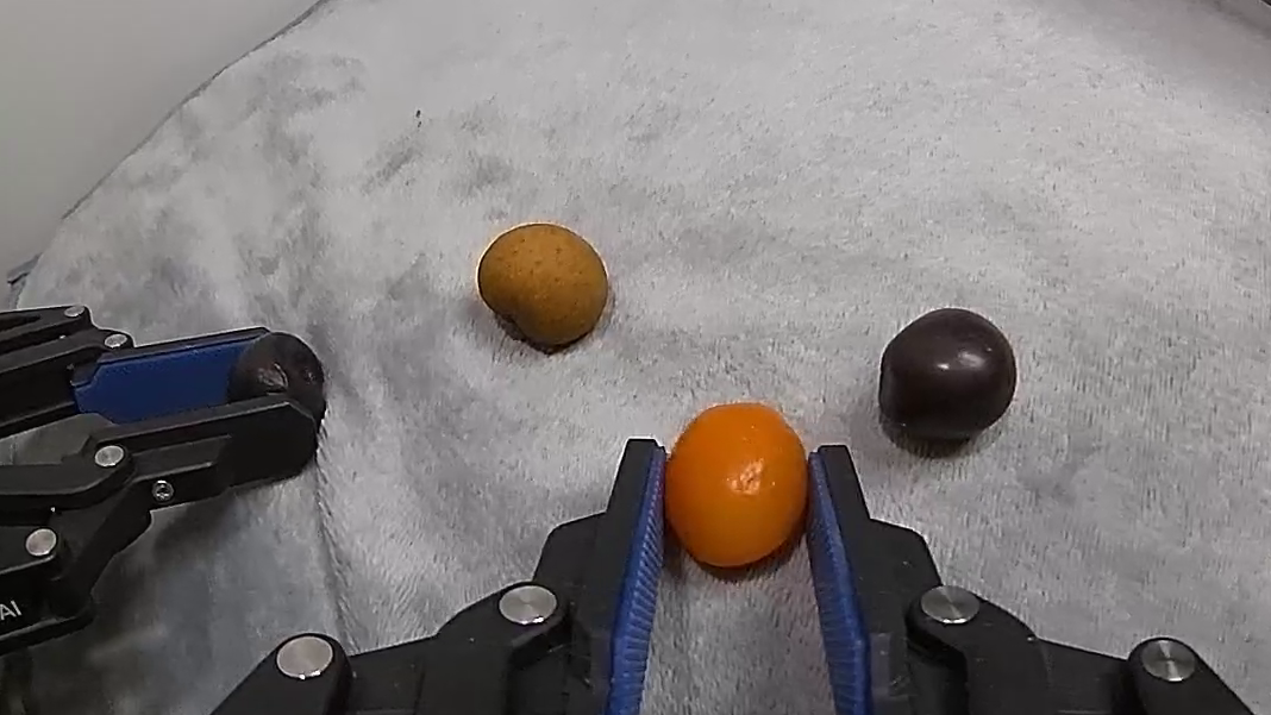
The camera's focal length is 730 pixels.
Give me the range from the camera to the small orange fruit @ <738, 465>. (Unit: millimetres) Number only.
112
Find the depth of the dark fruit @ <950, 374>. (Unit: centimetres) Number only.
11.6
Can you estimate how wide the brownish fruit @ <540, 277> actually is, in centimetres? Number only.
2.7
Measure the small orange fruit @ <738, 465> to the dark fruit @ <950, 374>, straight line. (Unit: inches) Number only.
1.5
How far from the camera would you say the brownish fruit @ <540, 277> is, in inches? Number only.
5.7
